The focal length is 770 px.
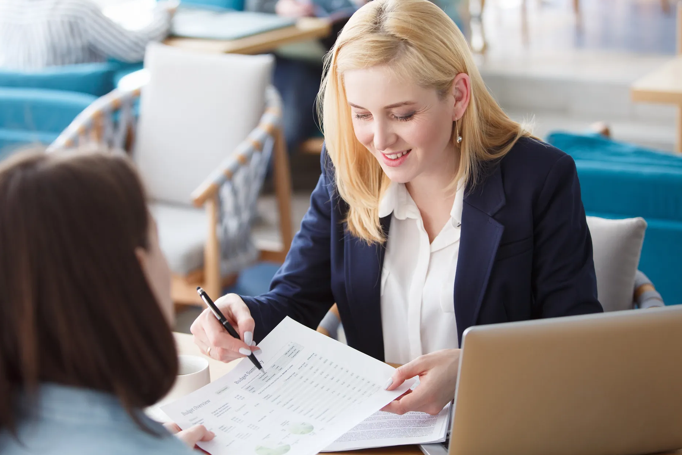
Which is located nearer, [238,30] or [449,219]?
[449,219]

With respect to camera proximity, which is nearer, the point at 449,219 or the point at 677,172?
the point at 449,219

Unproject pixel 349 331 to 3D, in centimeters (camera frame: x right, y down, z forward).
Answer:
(2, 22, 166)

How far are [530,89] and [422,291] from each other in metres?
4.51

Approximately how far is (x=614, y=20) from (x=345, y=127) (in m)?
6.42

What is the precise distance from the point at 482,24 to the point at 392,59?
16.1 ft

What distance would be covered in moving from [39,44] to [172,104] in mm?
1091

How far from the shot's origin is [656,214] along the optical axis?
2074mm

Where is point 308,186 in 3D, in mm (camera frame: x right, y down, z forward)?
(-193, -244, 4601)

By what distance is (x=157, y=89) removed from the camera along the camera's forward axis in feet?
10.5

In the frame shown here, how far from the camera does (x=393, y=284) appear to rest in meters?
1.58

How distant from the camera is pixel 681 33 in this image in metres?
4.07

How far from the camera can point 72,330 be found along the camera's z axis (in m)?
0.69

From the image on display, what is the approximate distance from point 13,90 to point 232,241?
52.4 inches

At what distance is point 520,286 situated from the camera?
1.50 metres

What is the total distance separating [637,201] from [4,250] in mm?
1753

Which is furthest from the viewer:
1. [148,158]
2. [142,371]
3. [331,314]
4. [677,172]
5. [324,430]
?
[148,158]

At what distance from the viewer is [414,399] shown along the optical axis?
1.16 m

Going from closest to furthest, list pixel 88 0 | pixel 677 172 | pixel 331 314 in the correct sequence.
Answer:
pixel 331 314
pixel 677 172
pixel 88 0

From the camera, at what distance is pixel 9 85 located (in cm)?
363

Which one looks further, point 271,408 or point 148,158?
point 148,158

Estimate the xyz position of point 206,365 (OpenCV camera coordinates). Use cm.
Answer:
(-21, 22, 122)

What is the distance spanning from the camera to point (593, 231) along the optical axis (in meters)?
1.63
